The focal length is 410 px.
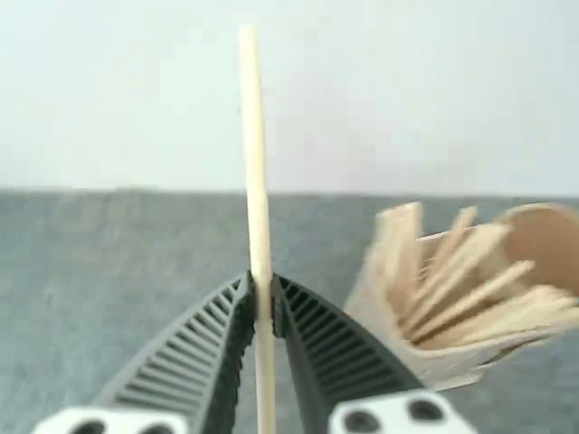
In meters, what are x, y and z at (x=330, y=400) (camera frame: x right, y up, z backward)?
(0.008, -0.036, -0.081)

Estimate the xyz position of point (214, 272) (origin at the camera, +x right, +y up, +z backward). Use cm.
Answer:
(-7.4, -5.5, -41.2)

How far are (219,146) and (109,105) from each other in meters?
0.104

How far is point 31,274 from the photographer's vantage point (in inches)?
15.30

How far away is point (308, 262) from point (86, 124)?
25.0cm

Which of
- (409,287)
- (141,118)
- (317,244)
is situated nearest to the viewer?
(409,287)

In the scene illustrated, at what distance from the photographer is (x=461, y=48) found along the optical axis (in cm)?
33.6

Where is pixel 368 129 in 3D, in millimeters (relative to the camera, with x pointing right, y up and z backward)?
(79, 86, -401)

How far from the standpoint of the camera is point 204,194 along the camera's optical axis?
46.6 centimetres

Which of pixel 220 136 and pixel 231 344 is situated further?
pixel 220 136

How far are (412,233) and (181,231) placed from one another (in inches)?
10.46

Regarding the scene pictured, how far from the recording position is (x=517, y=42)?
1.103ft

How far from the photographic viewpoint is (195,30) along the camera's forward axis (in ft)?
0.999

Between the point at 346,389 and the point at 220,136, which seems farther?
the point at 220,136

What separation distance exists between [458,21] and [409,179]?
187 millimetres

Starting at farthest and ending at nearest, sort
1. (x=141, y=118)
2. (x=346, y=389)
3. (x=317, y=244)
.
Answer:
(x=317, y=244) > (x=141, y=118) > (x=346, y=389)

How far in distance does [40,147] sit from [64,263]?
4.42 inches

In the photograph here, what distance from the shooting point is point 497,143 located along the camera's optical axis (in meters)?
0.433

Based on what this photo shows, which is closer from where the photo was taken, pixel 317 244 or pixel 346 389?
pixel 346 389

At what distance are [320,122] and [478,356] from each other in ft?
0.777

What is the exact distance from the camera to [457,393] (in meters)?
0.371

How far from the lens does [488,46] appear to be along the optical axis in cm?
33.6

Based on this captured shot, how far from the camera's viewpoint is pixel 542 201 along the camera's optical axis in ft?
1.719
